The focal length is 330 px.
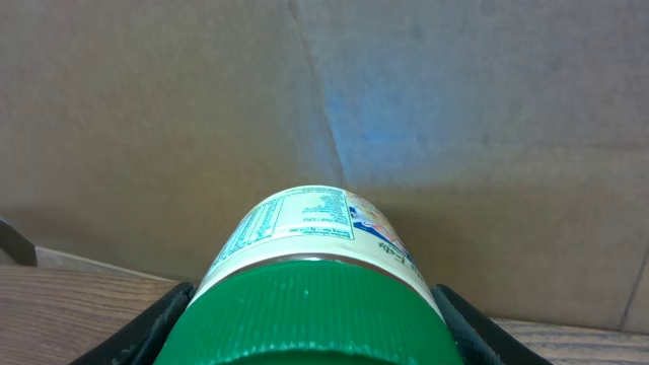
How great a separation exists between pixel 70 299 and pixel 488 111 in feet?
1.510

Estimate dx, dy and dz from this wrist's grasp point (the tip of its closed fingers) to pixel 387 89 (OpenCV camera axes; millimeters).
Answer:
(31, -77, 57)

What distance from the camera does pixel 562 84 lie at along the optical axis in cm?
12.7

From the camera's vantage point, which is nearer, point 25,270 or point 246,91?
point 246,91

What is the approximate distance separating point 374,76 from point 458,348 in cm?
11.9

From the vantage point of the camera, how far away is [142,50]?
18.4 centimetres

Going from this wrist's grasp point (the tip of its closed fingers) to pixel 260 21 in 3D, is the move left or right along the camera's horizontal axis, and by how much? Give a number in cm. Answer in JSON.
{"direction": "left", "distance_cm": 2.8}

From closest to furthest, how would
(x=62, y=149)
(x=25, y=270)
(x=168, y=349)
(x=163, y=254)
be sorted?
1. (x=168, y=349)
2. (x=62, y=149)
3. (x=163, y=254)
4. (x=25, y=270)

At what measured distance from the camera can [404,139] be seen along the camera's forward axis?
164 millimetres

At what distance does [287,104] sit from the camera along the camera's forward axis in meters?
0.175

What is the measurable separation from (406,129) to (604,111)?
78 millimetres

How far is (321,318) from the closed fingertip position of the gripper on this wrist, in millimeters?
39

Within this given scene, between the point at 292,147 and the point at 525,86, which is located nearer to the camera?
the point at 525,86

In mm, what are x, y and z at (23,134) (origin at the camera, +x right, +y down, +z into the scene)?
(-262, -41, 286)

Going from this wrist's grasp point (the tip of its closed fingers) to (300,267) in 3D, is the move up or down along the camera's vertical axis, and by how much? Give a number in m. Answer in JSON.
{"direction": "up", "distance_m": 0.017}

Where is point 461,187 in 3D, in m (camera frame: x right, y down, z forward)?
(0.073, 0.003, 0.170)

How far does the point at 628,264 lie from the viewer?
0.543 ft

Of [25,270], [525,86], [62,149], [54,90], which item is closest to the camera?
[525,86]

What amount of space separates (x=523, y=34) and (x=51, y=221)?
492 mm

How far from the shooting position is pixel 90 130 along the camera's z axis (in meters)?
0.247

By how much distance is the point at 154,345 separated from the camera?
0.063 m

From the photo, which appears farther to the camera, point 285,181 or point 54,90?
point 54,90

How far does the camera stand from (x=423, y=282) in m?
0.084

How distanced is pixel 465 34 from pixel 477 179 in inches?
2.79

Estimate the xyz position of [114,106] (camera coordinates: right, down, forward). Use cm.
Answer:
(-14.1, -5.0, 22.2)

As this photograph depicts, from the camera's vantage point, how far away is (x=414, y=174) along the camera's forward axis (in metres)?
0.175

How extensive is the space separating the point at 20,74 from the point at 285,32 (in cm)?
21.7
